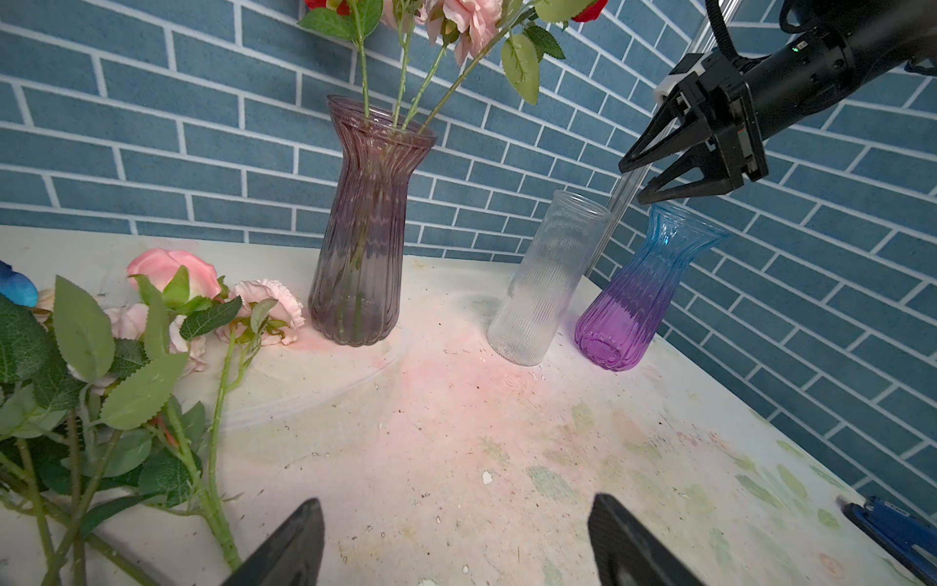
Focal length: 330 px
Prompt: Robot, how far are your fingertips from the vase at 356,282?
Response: Something like 0.276 m.

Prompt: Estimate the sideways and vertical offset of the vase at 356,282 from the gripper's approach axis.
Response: Go 0.105 m to the left and 0.038 m down.

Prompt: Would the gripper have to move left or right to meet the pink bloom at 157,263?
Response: It's left for the pink bloom at 157,263.

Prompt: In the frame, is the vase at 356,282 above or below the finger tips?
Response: In the frame, the vase at 356,282 is above the finger tips.

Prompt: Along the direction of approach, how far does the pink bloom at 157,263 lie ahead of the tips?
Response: I'd say 0.200 m.

